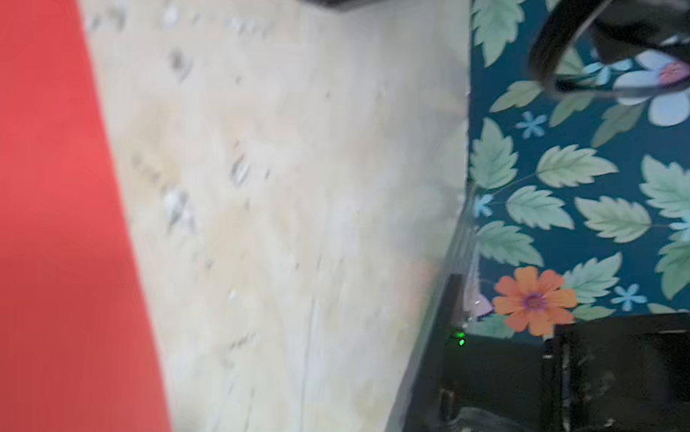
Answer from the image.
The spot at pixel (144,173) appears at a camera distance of 76 mm.
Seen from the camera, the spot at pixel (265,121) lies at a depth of 111 mm.
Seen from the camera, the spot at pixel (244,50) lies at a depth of 99 mm.
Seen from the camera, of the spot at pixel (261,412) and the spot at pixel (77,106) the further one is the spot at pixel (261,412).
